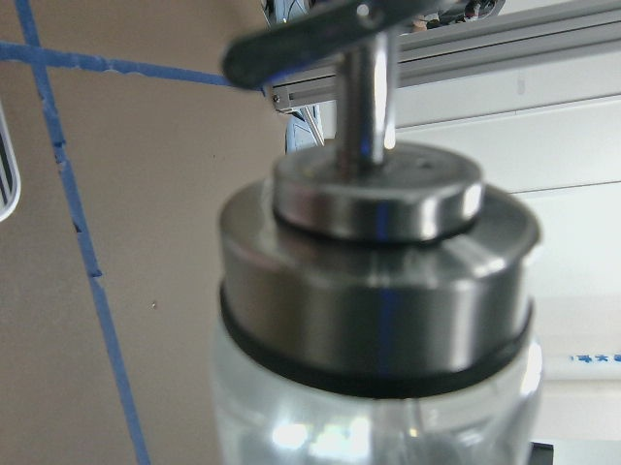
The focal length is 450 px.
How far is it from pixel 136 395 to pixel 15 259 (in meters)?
0.13

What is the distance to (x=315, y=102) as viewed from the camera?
58.5 cm

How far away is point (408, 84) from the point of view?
55.3 cm

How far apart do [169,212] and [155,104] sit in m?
0.09

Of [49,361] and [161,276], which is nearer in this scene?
[49,361]

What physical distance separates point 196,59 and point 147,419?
313mm

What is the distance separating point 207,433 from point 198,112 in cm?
28.4

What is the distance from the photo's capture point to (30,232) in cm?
23.4

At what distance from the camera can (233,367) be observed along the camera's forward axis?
0.910 ft

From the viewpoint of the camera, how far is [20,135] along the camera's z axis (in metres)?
0.23

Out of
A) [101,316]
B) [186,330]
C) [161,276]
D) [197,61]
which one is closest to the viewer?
[101,316]

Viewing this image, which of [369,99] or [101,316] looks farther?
[101,316]

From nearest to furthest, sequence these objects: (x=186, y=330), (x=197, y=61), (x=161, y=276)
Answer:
(x=161, y=276) → (x=186, y=330) → (x=197, y=61)

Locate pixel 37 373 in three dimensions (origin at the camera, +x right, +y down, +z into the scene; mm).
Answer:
(-141, 73, 230)

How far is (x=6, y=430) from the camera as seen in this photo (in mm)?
210

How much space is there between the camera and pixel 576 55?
19.51 inches

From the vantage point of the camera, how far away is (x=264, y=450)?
24.8 cm

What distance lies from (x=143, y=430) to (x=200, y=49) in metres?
0.34

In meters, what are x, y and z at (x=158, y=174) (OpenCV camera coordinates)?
(-0.118, -0.043, 0.347)

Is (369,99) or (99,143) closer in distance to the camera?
(369,99)

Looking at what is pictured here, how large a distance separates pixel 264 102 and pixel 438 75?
218mm

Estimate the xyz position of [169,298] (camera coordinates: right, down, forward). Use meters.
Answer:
(-0.110, 0.052, 0.346)

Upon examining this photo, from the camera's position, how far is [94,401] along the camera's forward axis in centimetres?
26.5
